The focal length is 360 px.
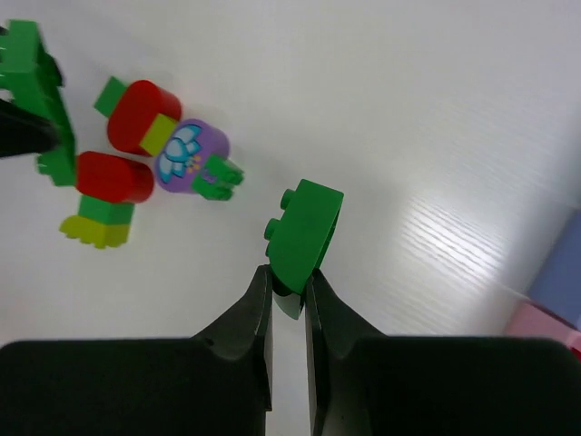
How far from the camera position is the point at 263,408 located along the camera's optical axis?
0.070 m

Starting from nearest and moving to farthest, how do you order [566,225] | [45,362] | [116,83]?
1. [45,362]
2. [566,225]
3. [116,83]

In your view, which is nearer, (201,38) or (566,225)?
(566,225)

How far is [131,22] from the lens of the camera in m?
0.327

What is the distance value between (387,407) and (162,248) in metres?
0.316

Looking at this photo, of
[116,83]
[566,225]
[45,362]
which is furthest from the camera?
[116,83]

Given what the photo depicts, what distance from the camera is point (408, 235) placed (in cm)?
27.5

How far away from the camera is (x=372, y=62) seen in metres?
0.278

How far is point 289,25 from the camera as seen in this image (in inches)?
11.52

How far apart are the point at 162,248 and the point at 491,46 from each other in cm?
31.2

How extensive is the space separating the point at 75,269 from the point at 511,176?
0.392 metres

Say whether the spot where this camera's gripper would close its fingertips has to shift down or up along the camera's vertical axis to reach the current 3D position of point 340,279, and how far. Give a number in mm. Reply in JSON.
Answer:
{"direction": "down", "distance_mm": 24}

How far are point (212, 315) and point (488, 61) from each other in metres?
0.299

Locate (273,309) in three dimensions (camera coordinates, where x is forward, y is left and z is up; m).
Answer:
(0.301, 0.020, -0.073)

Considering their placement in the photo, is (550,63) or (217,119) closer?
(550,63)

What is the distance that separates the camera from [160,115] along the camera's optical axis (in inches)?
11.30

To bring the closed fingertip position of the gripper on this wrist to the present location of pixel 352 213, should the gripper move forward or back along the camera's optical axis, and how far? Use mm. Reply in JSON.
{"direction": "forward", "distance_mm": 135}

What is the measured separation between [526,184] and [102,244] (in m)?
0.341

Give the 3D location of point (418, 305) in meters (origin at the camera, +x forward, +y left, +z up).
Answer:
(0.275, -0.094, -0.064)

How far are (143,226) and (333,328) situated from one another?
11.35 inches

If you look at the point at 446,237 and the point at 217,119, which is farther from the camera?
the point at 217,119

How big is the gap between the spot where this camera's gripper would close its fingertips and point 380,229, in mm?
148

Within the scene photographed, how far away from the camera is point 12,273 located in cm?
36.6

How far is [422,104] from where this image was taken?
27.0 centimetres

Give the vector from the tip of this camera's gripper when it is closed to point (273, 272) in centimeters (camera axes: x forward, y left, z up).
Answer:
(-2.0, 0.6, 0.3)

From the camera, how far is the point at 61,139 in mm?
145

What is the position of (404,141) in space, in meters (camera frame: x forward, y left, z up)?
(0.274, -0.082, 0.062)
